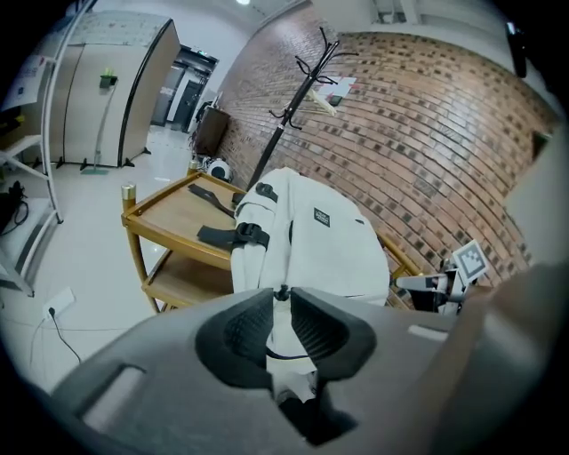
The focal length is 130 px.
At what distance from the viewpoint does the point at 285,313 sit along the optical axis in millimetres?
164

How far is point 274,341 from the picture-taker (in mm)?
150

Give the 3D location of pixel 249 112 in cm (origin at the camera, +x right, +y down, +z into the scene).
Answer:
(-52.4, -171.6, 163.7)

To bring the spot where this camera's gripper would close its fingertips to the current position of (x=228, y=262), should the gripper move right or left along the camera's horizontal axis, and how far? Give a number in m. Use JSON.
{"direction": "left", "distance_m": 0.089}

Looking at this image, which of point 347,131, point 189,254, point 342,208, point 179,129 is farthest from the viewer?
point 179,129

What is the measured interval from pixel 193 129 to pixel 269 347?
5286 millimetres

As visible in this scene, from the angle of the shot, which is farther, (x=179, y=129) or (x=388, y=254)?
(x=179, y=129)

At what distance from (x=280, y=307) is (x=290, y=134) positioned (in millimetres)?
1325

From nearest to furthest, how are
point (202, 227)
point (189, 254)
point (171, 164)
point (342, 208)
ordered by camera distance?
point (189, 254)
point (202, 227)
point (342, 208)
point (171, 164)

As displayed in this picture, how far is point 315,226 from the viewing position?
24.3 cm

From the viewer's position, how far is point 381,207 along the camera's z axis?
25.07 inches

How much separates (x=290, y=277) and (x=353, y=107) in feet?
3.732

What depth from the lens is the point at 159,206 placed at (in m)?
0.189

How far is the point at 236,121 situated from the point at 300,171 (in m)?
1.893

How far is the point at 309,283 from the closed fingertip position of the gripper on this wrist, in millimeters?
81

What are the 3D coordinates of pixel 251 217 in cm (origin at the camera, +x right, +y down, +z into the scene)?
(-5.6, -1.4, 22.3)

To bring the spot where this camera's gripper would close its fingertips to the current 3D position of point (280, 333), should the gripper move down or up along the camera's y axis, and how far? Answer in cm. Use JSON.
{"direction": "down", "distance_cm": 9.6}

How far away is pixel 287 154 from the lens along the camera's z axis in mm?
1113

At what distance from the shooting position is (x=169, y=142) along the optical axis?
2.484 meters

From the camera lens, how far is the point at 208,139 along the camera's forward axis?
2160 millimetres

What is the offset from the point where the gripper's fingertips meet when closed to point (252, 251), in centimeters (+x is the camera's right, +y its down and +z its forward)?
(-5.2, -1.6, 7.6)

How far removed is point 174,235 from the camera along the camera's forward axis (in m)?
0.163

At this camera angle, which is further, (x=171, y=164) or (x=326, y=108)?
(x=171, y=164)

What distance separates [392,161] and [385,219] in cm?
33.3

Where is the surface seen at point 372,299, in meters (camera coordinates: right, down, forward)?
(0.167, 0.139, 0.209)

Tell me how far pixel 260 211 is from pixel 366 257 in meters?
0.245

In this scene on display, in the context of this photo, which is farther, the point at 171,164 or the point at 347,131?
the point at 171,164
